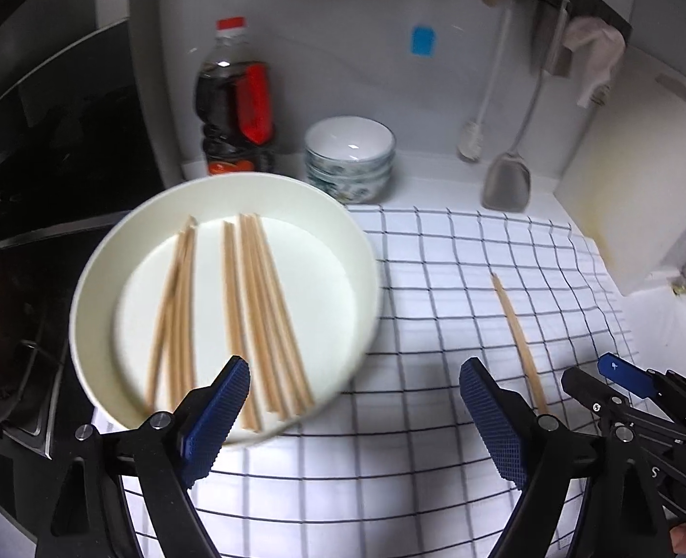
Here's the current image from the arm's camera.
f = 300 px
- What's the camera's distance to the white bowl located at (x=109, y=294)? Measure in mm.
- The white bowl located at (x=109, y=294) sits about 251 mm away.
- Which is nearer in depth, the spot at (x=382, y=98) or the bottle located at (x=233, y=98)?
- The bottle located at (x=233, y=98).
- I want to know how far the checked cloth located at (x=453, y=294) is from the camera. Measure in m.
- 0.332 m or so.
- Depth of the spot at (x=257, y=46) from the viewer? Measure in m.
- The spot at (x=257, y=46) sits about 0.298 m away.
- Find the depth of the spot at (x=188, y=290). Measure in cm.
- That's 28.0 cm.
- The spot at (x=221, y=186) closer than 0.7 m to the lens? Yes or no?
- yes
